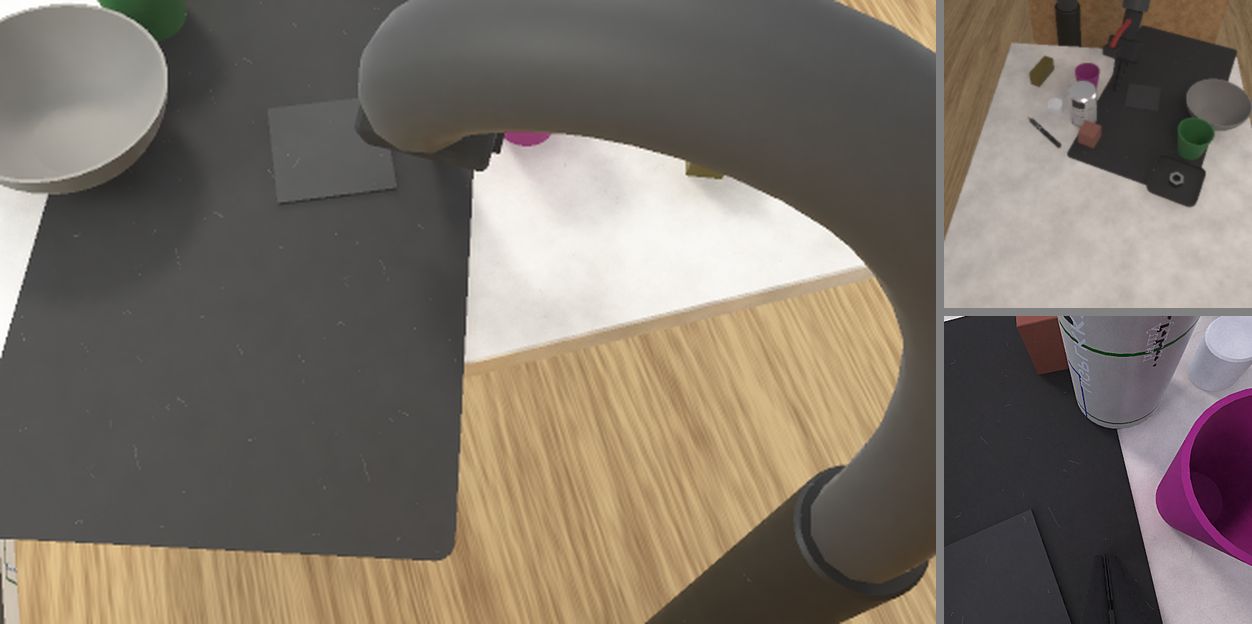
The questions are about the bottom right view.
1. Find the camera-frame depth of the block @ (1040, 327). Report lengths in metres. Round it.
about 0.14 m
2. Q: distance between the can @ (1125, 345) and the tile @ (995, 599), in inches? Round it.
about 7 in
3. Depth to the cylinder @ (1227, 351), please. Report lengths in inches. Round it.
about 6 in
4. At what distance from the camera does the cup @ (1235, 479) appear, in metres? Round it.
about 0.13 m
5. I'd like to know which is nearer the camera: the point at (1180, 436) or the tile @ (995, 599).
the tile @ (995, 599)
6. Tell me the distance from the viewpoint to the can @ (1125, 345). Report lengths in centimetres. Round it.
about 9 cm
